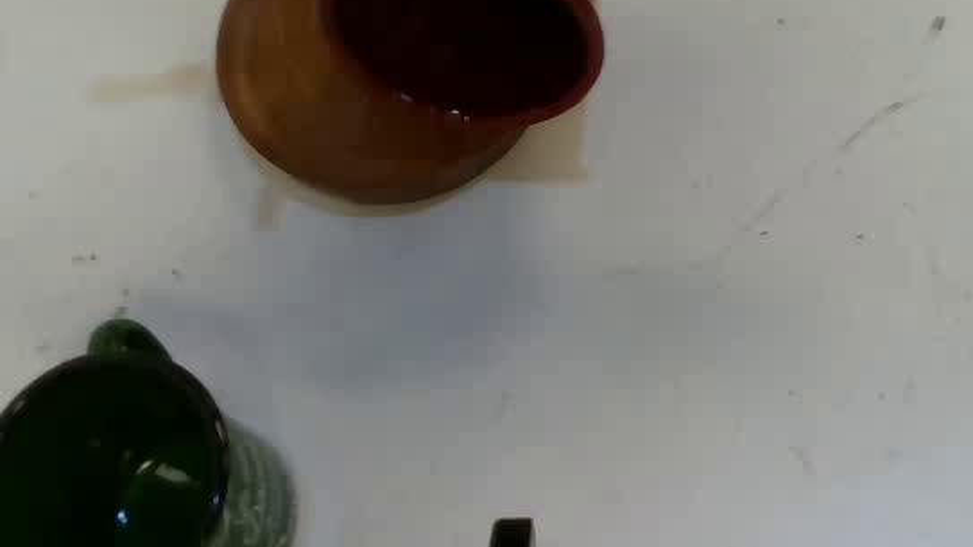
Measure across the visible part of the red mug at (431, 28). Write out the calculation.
True span ≈ 9.6 cm
Edge pixels: (323, 28), (601, 28)
Span in pixels = 601 − 323 = 278 px
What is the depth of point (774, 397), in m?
0.41
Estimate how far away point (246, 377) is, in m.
0.45
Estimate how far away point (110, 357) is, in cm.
36.8
